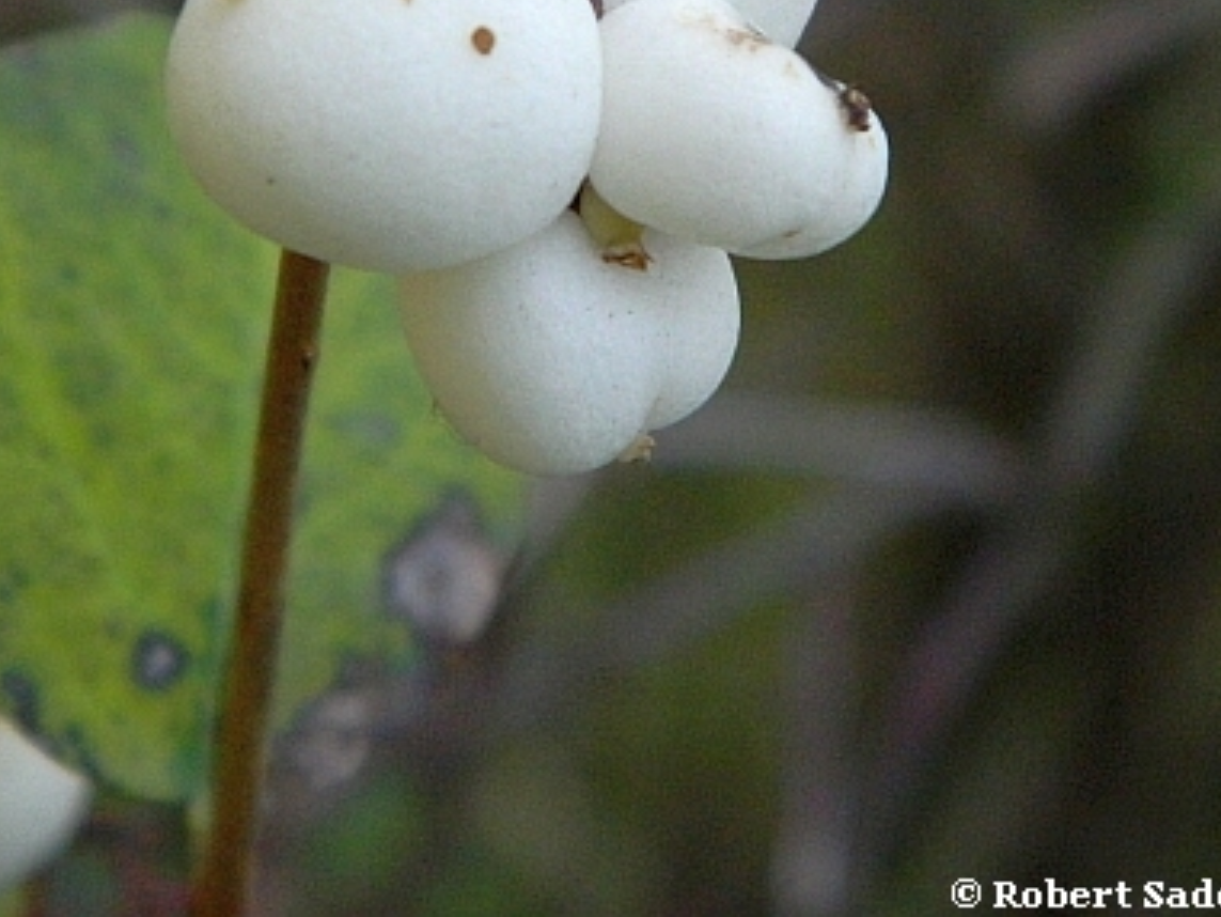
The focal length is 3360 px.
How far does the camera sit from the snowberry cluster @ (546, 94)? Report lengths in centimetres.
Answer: 8.6 cm.
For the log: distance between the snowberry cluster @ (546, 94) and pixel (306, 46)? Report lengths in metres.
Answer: 0.006 m.
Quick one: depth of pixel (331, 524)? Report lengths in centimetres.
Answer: 12.5 cm.
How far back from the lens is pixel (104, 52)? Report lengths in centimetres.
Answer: 11.9 cm.
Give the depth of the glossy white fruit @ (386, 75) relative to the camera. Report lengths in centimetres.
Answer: 8.5 cm.
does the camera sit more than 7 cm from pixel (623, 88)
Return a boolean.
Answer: True
